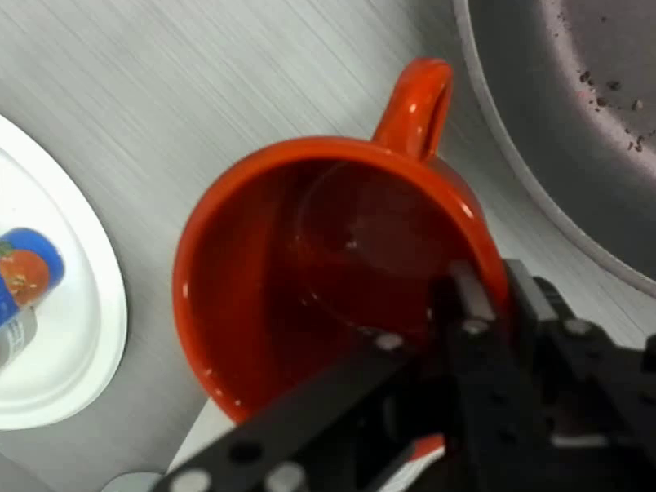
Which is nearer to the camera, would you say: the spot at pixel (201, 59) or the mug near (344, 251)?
The mug near (344, 251).
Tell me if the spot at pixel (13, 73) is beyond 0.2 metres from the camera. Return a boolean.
True
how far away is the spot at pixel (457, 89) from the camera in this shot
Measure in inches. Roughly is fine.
10 inches.
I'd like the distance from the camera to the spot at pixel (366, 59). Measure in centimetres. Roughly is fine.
26 centimetres.
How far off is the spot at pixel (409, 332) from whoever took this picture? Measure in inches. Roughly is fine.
8 inches.
